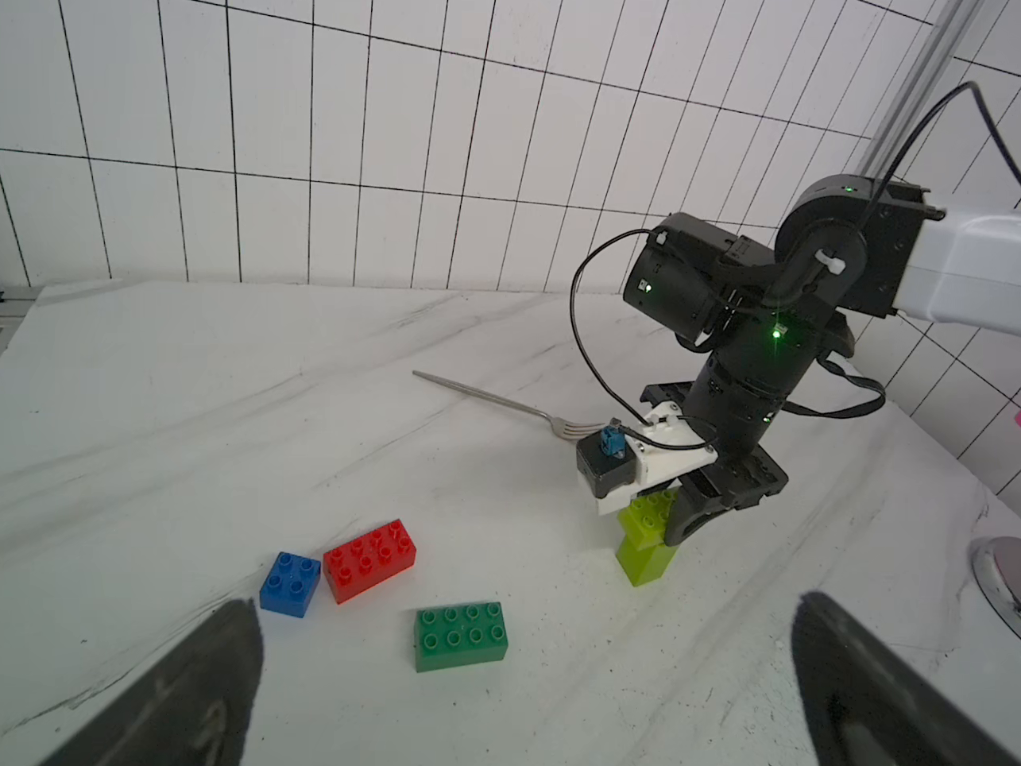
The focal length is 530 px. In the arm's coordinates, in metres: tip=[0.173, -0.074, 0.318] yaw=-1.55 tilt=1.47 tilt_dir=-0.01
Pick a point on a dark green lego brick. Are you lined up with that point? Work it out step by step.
Dark green lego brick: pixel (458, 634)
Going straight down, the gripper lands: below the image
Error right in the image: about 0.034 m
Error up in the image: about 0.144 m
Image right, in the arm's axes = (cos(yaw), sin(yaw)) = (cos(-1.55), sin(-1.55)) = (0.021, -1.000)
Image up, in the arm's axes = (-sin(yaw), cos(yaw)) = (1.000, 0.021)
Move = error right * image right + error up * image up = 0.034 * (0.021, -1.000) + 0.144 * (1.000, 0.021) = (0.145, -0.031) m
Goal = tip + move = (0.173, -0.074) + (0.145, -0.031) = (0.318, -0.105) m
Length of the move = sqrt(0.145^2 + (-0.031)^2) = 0.148 m
Lined up (within 0.02 m)? 0.148 >= 0.02, so no
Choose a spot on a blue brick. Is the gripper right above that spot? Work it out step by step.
Blue brick: pixel (293, 578)
Going straight down, the gripper lands: below the image
Error right in the image: about -0.085 m
Error up in the image: about 0.169 m
Image right, in the arm's axes = (cos(yaw), sin(yaw)) = (cos(-1.55), sin(-1.55)) = (0.021, -1.000)
Image up, in the arm's axes = (-sin(yaw), cos(yaw)) = (1.000, 0.021)
Move = error right * image right + error up * image up = -0.085 * (0.021, -1.000) + 0.169 * (1.000, 0.021) = (0.167, 0.089) m
Goal = tip + move = (0.173, -0.074) + (0.167, 0.089) = (0.340, 0.015) m
Length of the move = sqrt(0.167^2 + 0.089^2) = 0.189 m
Lined up (within 0.02 m)? 0.189 >= 0.02, so no
